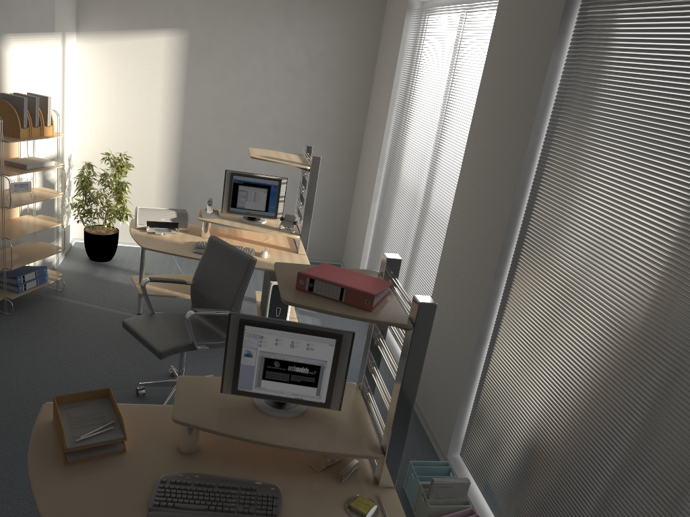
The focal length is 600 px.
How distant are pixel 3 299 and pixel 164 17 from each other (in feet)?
10.0

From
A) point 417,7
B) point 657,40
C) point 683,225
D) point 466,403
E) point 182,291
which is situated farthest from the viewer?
point 417,7

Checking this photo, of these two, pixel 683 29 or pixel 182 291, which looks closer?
pixel 683 29

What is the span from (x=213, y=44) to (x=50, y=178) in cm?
207

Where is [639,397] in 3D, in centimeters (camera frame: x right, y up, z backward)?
(115, -54, -234)

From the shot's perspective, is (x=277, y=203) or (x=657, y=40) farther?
(x=277, y=203)

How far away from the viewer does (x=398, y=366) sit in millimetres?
2332

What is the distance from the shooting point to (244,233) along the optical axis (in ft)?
17.4

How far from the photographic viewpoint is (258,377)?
98.4 inches

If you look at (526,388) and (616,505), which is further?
(526,388)

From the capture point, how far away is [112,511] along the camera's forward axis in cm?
210

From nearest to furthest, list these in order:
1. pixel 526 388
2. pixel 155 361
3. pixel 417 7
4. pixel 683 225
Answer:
pixel 683 225, pixel 526 388, pixel 155 361, pixel 417 7

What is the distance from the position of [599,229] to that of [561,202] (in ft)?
1.11

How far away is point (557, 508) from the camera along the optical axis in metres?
2.79

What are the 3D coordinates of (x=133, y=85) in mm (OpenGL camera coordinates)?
(-2141, 1753, -6037)

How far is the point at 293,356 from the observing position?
246cm

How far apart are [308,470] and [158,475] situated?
23.3 inches

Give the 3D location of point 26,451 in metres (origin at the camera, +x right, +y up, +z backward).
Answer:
(-1.78, -1.08, -3.34)

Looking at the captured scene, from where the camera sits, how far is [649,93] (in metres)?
2.43

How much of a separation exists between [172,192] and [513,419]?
4570 millimetres

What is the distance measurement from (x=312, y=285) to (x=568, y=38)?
6.22ft

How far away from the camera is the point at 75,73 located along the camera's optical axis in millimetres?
5879

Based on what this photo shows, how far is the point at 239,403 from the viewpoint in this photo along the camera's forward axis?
8.42ft
